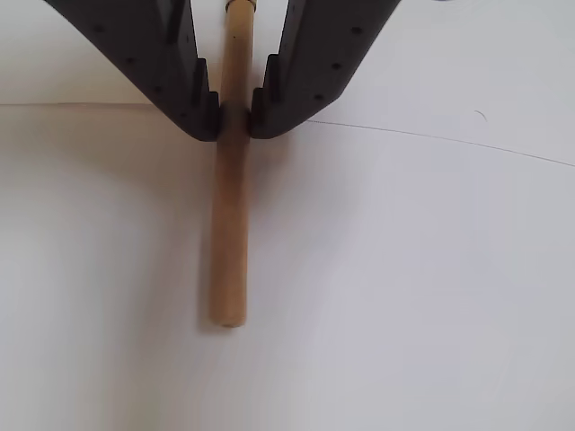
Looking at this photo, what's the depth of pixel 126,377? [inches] 3.3 inches
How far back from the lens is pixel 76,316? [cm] 8.8 centimeters
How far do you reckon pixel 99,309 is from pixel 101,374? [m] 0.024 meters
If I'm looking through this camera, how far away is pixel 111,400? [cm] 8.3 centimeters
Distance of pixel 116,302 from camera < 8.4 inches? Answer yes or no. yes
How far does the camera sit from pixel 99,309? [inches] 3.5 inches
